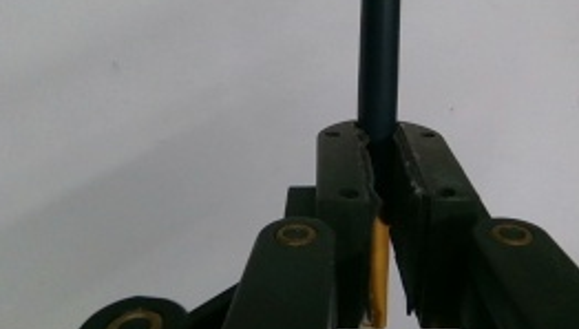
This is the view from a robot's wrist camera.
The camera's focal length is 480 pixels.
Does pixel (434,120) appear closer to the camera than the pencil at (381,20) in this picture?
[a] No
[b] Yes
a
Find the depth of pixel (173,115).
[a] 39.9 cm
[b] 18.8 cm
b
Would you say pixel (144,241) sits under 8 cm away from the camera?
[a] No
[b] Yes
a
